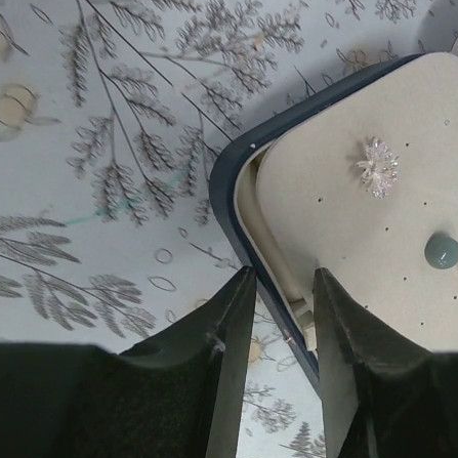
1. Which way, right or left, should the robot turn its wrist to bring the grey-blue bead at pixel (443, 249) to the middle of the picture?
right
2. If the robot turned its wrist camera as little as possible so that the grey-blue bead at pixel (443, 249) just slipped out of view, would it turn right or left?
left
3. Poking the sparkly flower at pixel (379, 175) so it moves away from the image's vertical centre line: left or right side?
left
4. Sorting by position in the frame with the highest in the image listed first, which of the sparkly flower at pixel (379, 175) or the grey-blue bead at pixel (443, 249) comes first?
the sparkly flower
